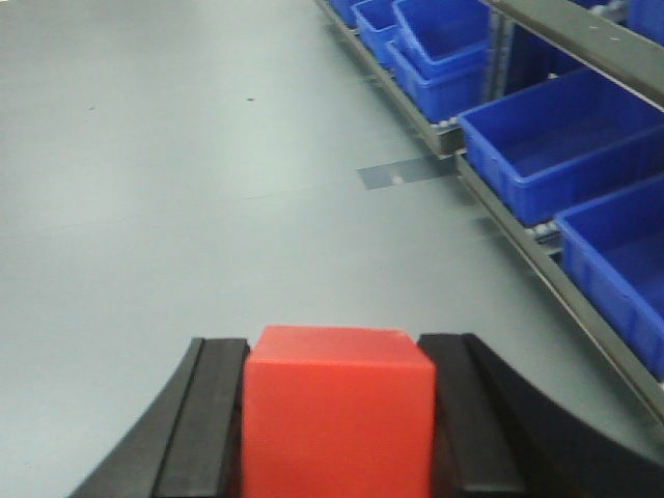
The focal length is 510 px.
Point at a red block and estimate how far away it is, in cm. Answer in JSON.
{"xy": [337, 409], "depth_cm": 9.6}
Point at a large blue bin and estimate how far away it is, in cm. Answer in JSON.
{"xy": [441, 31], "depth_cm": 191.8}
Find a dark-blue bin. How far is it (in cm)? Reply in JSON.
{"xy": [612, 232], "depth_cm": 118.4}
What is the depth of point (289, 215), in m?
1.654
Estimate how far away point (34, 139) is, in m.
2.305
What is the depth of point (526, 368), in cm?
125.6
